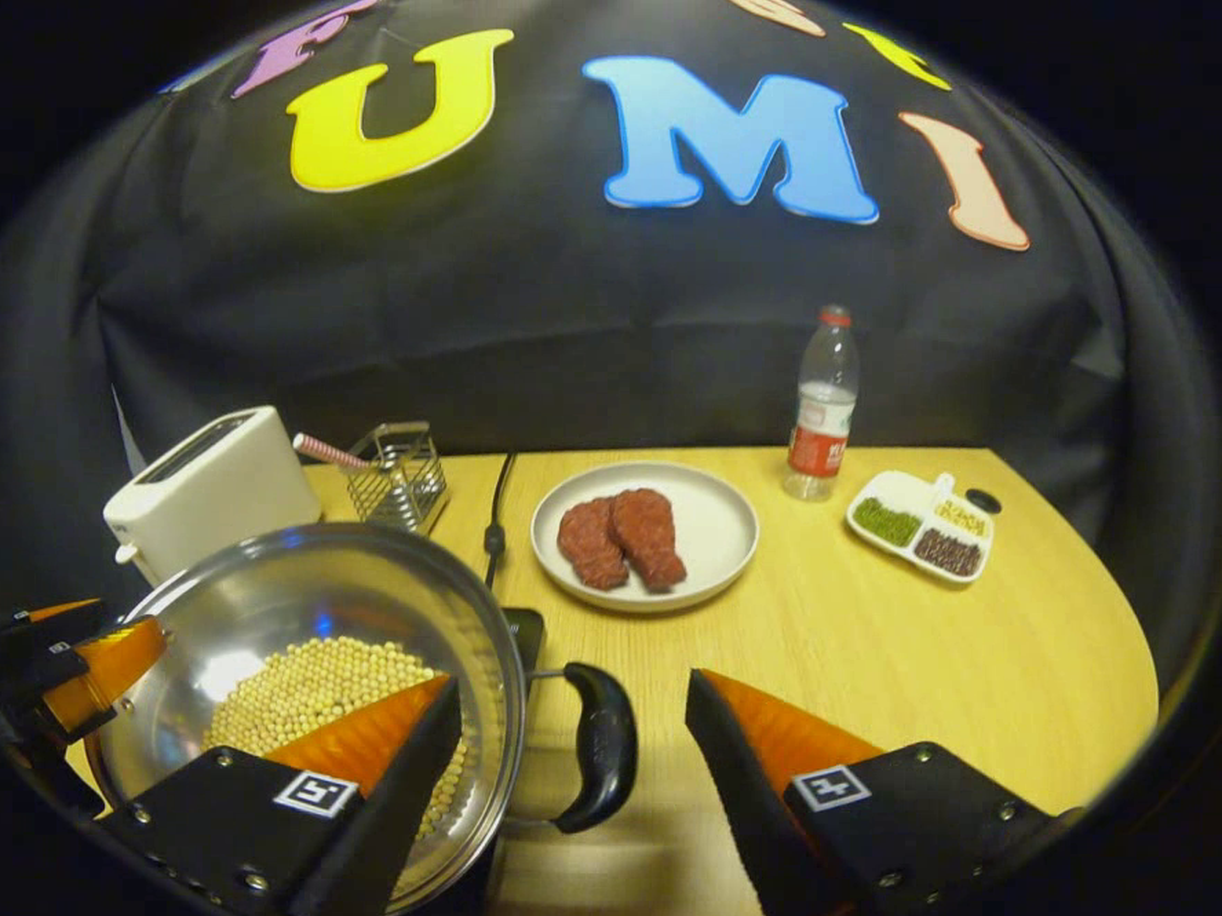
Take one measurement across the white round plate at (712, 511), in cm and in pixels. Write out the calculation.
True span ≈ 20.3 cm
Edge pixels: (531, 537), (757, 537)
Span in pixels = 757 - 531 = 226 px
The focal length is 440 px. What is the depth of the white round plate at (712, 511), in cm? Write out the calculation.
Depth = focal length × true span / span in pixels = 440 × 20.3 / 226 = 39.5 cm
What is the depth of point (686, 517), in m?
0.42
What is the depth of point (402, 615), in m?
0.24
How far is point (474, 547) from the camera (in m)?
0.41
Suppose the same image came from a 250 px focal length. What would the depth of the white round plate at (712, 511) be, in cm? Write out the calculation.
Depth = focal length × true span / span in pixels = 250 × 20.3 / 226 = 22.5 cm
